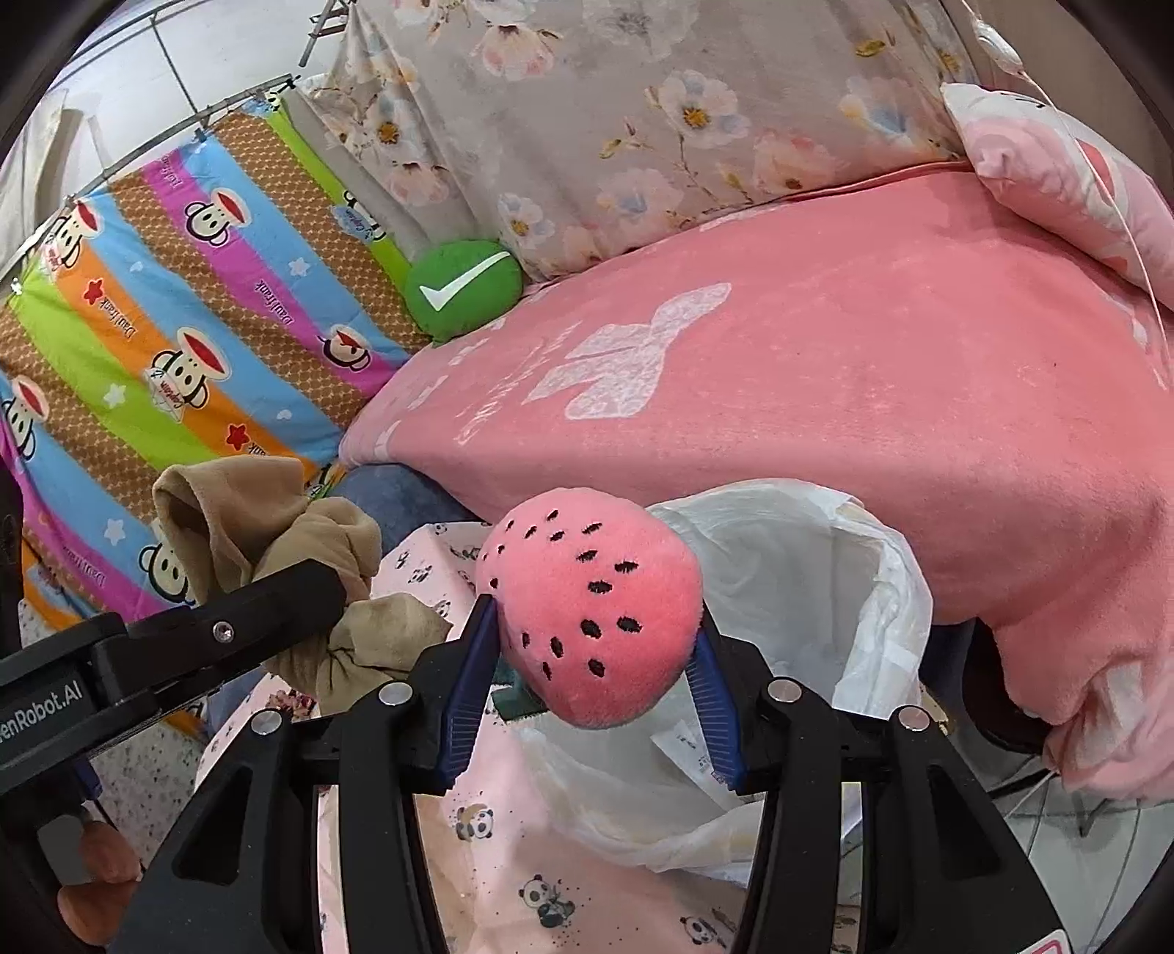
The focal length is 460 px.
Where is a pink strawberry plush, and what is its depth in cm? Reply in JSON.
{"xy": [595, 610], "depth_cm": 9.9}
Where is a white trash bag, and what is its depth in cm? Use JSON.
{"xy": [807, 586], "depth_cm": 32.5}
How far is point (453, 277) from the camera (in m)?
1.165
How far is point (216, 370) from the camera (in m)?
0.793
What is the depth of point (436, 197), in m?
1.044
